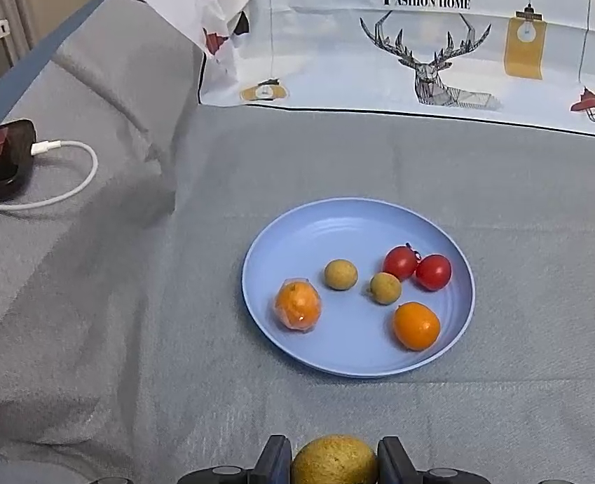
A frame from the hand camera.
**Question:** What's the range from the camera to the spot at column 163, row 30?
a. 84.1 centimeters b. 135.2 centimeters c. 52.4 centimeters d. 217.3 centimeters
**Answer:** c

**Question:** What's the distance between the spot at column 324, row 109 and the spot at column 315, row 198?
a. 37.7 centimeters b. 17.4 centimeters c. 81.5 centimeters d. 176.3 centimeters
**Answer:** b

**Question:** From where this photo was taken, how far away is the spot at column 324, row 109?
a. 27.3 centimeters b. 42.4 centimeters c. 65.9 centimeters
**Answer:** c

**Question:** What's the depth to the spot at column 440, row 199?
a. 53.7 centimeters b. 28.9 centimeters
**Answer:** a

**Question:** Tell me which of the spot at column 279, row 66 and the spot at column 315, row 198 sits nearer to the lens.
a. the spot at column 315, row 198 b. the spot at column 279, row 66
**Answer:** a

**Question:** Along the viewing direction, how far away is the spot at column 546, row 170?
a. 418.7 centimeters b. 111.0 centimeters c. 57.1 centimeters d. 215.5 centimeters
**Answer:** c

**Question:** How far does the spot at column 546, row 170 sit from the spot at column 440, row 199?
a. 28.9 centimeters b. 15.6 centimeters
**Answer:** b

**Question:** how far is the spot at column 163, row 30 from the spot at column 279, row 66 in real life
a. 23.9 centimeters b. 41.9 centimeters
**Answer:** a

